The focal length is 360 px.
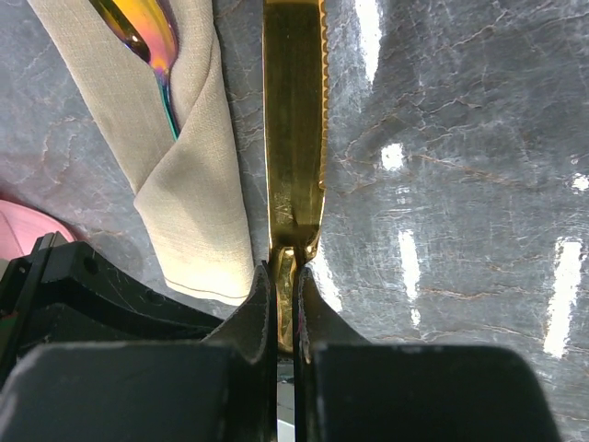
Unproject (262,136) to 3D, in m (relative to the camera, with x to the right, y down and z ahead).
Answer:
(-0.016, -0.045, 0.191)

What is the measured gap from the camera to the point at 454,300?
0.204 meters

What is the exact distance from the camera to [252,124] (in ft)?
0.621

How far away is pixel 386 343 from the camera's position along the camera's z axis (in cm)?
26.2

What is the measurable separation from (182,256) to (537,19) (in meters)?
0.234

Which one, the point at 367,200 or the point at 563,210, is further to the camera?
the point at 367,200

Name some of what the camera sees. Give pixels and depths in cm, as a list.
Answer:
- napkin [175, 185]: 20.5 cm
- spoon [147, 37]: 15.5 cm
- orange knife [294, 120]: 10.5 cm

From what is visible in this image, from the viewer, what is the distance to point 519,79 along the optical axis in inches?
4.85

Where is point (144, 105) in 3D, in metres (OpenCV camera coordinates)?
(-0.080, -0.063, 0.194)

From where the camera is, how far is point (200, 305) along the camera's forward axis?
368mm

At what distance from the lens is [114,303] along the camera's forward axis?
0.145 meters

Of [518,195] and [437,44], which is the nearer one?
[437,44]

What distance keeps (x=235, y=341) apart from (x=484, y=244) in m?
0.143

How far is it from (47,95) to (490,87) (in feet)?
0.923

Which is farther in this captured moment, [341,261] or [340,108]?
[341,261]

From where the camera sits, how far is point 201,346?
0.114 feet

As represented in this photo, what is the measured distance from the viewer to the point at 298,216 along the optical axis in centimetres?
12.6
